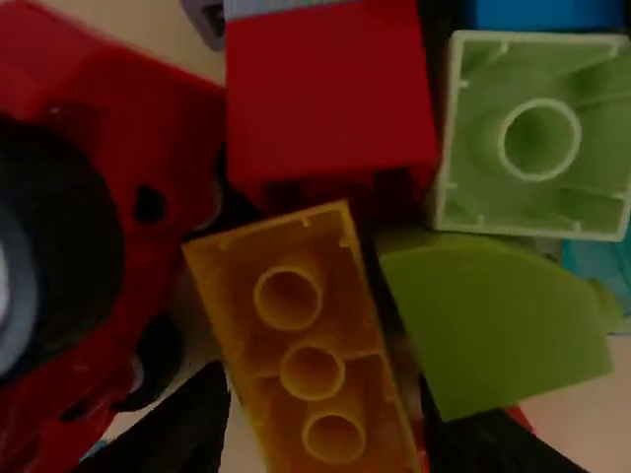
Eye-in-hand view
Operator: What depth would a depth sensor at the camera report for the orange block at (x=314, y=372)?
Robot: 7.8 cm
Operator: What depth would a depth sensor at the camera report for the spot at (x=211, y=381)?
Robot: 8.2 cm
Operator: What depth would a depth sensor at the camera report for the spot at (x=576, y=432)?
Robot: 10.2 cm
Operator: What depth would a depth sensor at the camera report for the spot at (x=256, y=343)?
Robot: 7.9 cm
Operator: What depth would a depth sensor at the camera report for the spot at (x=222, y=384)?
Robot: 8.8 cm
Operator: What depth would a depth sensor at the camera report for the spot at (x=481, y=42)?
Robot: 6.0 cm
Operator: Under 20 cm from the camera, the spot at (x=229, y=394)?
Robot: yes
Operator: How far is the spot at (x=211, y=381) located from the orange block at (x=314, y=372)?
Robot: 2.3 cm
